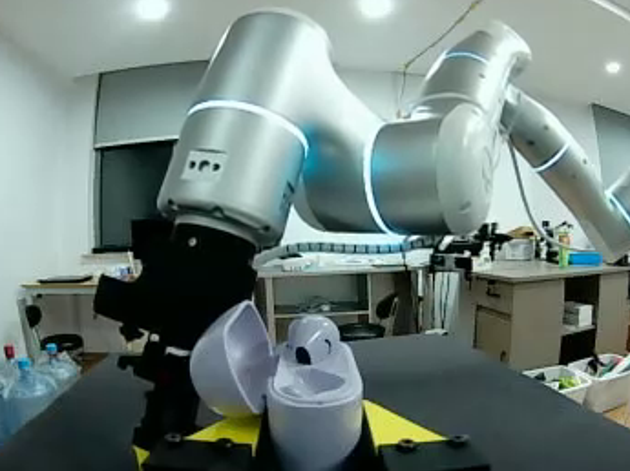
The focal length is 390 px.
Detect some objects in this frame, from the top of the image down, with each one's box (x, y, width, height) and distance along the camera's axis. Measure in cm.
1. grey desk cabinet: [451, 263, 177, 108]; 170.8 cm
2. clear plastic water bottle: [37, 343, 42, 53]; 145.4 cm
3. clear plastic water bottle: [7, 358, 50, 75]; 123.6 cm

